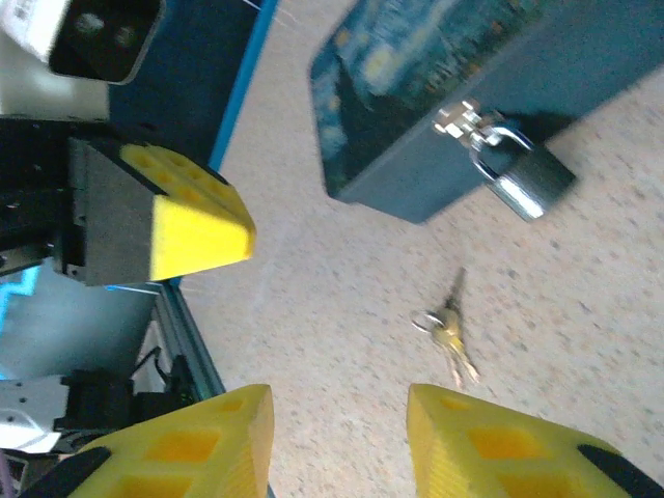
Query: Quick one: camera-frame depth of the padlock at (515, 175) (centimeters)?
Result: 19.8
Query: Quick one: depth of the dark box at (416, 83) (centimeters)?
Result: 19.7
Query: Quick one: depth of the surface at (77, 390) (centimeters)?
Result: 42.9
